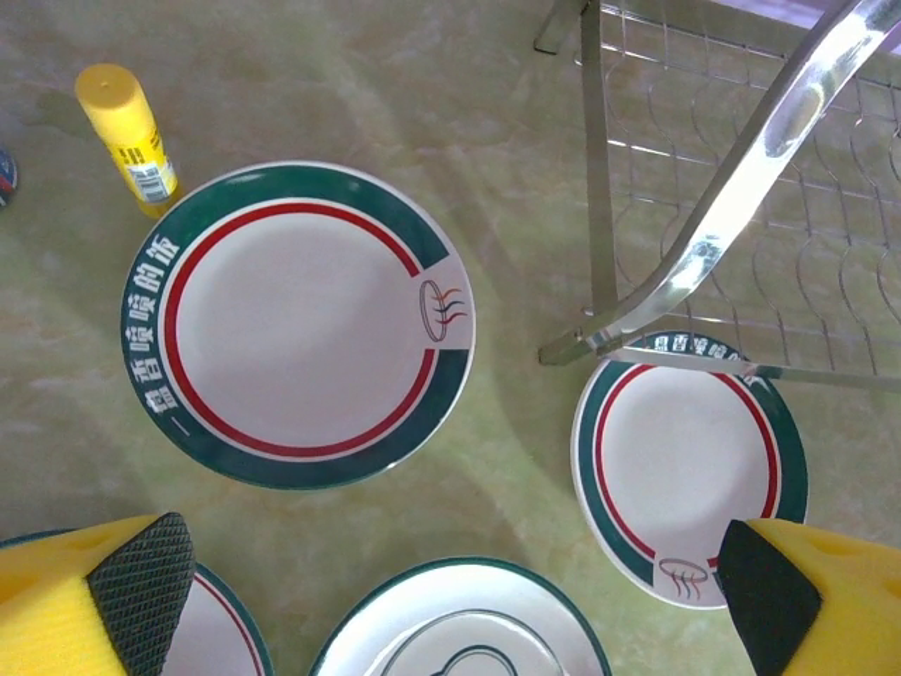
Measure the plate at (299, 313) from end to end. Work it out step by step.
Physical size ≈ 19.8 cm
Opposite edges: (121, 325), (473, 325)
Size in pixels = 473 - 121 = 352 px
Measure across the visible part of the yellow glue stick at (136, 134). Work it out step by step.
Physical size ≈ 2.5 cm
Opposite edges: (109, 150), (155, 125)
Size in pixels = √((155 - 109)² + (150 - 125)²) = 52 px
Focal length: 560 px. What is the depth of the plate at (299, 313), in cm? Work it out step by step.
Distance from the camera = focal length × physical size / size in pixels = 560 × 19.8 / 352 = 31.5 cm
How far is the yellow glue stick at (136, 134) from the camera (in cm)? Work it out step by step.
Distance from the camera = focal length × physical size / size in pixels = 560 × 2.5 / 52 = 26.9 cm
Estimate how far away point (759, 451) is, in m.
0.393
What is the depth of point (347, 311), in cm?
34.7
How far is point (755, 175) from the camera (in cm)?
21.3
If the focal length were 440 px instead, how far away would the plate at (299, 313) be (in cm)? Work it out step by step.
Distance from the camera = focal length × physical size / size in pixels = 440 × 19.8 / 352 = 24.8 cm
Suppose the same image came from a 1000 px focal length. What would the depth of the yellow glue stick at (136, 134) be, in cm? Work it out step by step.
Distance from the camera = focal length × physical size / size in pixels = 1000 × 2.5 / 52 = 48.1 cm
